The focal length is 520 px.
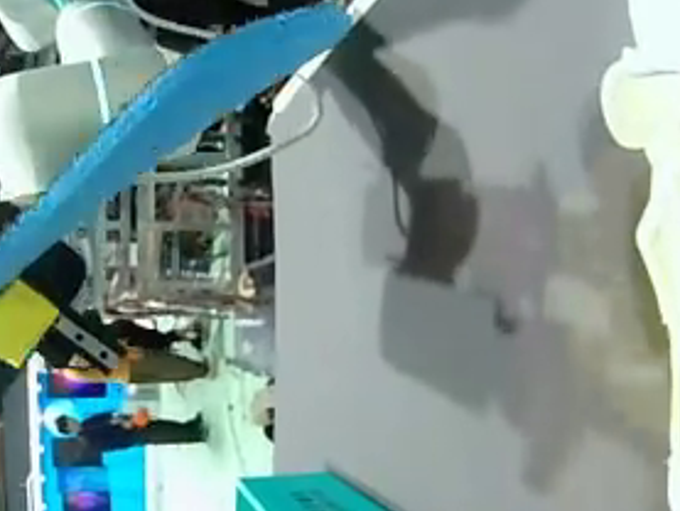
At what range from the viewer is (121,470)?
5686mm

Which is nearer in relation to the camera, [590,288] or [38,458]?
[590,288]

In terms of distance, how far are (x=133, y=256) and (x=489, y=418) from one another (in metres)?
2.014

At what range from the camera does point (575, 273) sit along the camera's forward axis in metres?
0.355

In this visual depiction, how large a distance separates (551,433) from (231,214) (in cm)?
249.9

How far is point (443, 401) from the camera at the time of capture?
487mm

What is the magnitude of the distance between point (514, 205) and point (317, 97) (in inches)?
18.74

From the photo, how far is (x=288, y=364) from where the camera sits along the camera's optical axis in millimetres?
892

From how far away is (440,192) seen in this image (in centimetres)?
51.7

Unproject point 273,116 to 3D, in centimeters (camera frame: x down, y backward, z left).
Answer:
(-27.9, -101.9, 12.0)

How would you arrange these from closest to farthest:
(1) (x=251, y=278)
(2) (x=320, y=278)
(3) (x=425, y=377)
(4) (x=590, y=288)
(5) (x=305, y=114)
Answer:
(4) (x=590, y=288) < (3) (x=425, y=377) < (2) (x=320, y=278) < (5) (x=305, y=114) < (1) (x=251, y=278)

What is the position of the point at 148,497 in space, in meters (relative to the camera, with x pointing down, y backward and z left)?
(3.069, -5.753, 2.335)

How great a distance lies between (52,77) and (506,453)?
1.534 feet

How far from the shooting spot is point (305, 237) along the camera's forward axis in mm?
852

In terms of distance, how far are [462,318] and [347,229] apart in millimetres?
273

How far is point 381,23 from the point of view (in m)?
0.614

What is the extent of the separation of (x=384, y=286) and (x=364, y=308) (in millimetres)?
53

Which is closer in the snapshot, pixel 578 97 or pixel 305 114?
pixel 578 97

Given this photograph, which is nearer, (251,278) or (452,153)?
(452,153)

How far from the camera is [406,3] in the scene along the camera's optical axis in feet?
1.838

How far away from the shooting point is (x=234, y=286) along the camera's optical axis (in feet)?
9.016

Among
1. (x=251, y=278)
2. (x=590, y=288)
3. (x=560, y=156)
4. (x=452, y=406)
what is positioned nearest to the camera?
(x=590, y=288)

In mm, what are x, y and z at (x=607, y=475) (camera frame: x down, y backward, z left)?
(132, -301, -194)
